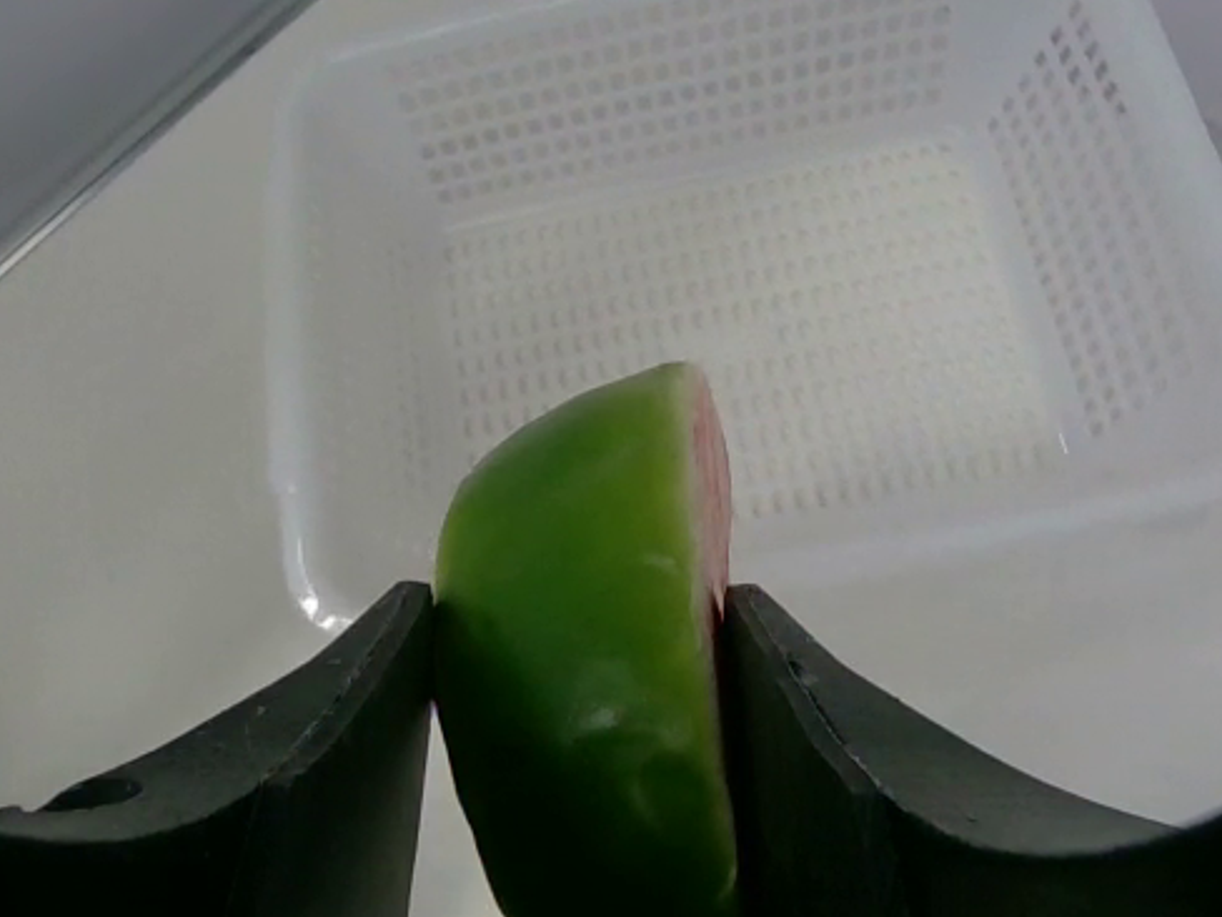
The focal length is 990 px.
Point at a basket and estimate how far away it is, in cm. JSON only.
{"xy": [885, 169], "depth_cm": 46.7}
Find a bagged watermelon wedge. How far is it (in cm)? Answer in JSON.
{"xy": [584, 549], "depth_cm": 12.6}
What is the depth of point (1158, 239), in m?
0.363
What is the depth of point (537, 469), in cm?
13.9
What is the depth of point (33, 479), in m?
0.482
